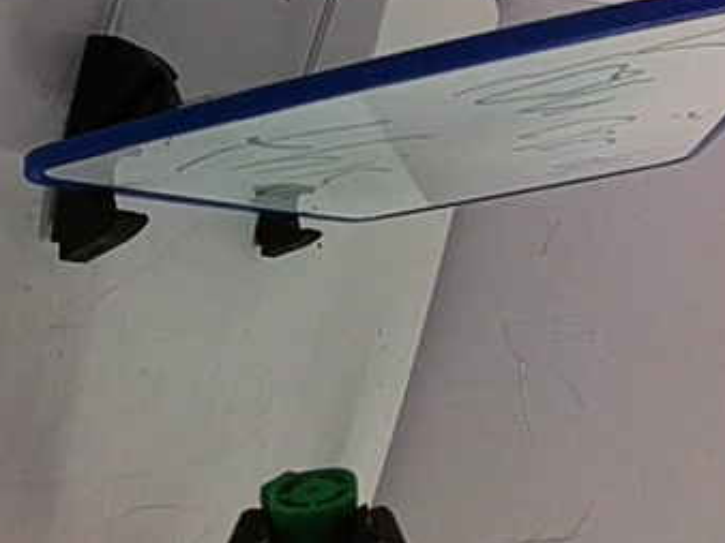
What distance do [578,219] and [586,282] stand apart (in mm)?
72

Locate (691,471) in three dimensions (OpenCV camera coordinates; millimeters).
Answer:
(353, 223, 721)

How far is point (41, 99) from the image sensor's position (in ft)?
0.694

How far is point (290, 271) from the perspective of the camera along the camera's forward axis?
1.403ft

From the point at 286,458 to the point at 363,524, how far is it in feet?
1.372

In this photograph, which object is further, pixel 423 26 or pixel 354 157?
pixel 423 26

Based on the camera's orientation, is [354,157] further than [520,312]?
No

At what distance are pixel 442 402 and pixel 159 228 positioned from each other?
1.791 feet

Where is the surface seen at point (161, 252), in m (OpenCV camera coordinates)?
(-0.084, -0.007, 0.299)

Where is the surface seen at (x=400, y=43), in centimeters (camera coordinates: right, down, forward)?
(2.9, -16.8, 52.5)

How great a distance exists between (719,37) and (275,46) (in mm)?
246

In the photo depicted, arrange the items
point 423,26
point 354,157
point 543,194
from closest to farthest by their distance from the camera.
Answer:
point 354,157 < point 423,26 < point 543,194

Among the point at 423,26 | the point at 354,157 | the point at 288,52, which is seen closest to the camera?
the point at 354,157

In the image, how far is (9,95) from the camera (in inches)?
7.81

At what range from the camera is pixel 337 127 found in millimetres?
181

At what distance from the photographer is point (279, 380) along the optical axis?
45.1cm

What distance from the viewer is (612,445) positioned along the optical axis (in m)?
0.745

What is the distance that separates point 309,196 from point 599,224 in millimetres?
567

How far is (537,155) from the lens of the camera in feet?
0.914

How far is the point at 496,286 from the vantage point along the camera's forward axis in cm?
80.0

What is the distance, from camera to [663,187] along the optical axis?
0.787 meters

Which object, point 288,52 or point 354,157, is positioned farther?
point 288,52

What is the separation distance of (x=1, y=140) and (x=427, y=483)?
0.660 meters
